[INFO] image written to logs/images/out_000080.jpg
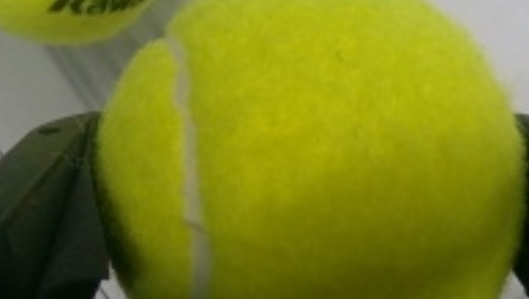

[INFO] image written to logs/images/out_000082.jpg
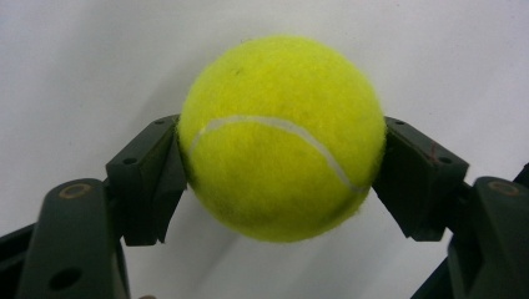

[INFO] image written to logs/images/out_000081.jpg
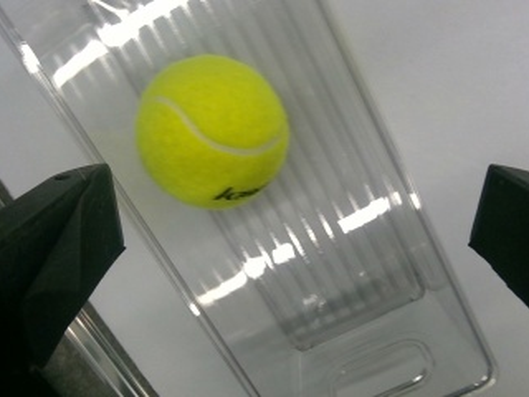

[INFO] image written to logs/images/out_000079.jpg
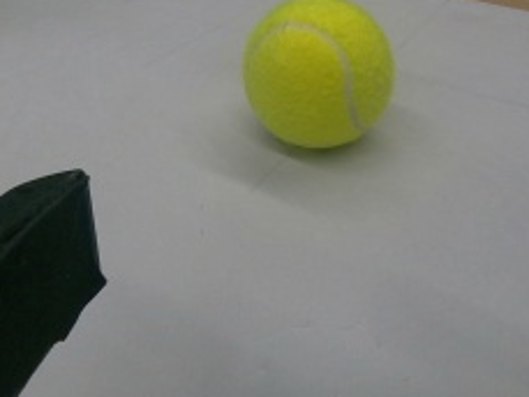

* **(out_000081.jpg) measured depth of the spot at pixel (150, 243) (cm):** 22
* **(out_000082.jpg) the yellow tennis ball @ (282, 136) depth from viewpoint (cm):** 7
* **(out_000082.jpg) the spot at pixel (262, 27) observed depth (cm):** 12
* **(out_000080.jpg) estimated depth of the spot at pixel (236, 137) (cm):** 8
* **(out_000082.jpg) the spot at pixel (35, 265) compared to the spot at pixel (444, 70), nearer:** spot at pixel (35, 265)
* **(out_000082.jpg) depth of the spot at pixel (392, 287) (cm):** 16
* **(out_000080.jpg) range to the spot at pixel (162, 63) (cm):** 9
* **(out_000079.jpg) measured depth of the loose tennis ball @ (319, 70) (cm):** 19
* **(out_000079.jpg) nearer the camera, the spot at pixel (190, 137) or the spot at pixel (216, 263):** spot at pixel (216, 263)
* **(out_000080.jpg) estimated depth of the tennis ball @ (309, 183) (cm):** 8
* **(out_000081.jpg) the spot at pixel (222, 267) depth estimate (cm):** 22
